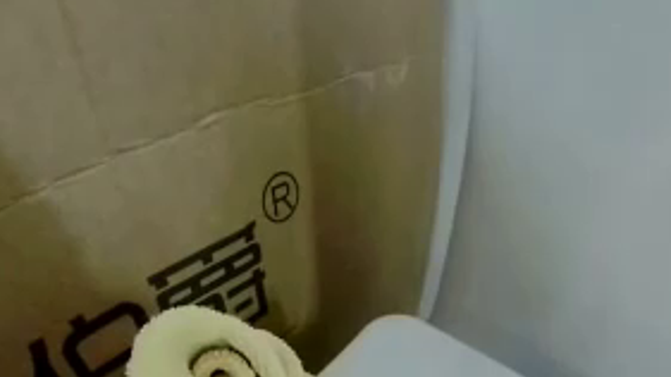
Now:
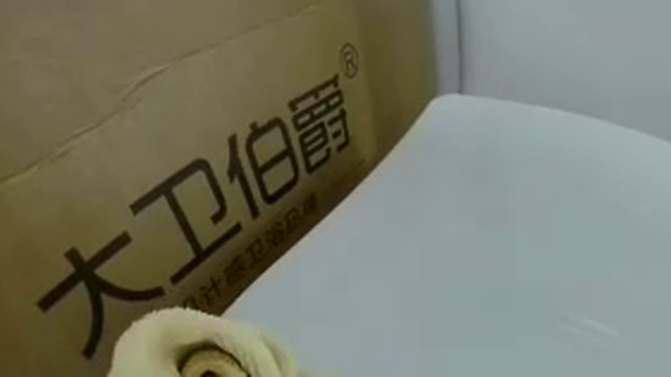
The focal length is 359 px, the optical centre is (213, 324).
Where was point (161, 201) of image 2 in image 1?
out of view
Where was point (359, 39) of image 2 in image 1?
[307, 164]
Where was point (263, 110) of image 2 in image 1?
[96, 300]
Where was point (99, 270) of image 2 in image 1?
out of view
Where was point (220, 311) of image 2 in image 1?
out of view
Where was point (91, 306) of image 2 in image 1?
out of view
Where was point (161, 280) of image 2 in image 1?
out of view
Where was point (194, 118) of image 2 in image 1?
out of view
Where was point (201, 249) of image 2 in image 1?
out of view
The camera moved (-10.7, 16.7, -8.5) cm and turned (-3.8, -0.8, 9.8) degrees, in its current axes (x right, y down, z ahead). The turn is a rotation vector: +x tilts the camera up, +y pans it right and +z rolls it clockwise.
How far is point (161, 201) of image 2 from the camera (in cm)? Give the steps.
Match in image 1: out of view, so can't triangulate
Depth ~ 25.9 cm
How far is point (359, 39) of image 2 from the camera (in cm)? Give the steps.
Match in image 1: (307, 164)
Lens distortion: too large to triangulate
Depth ~ 30.7 cm
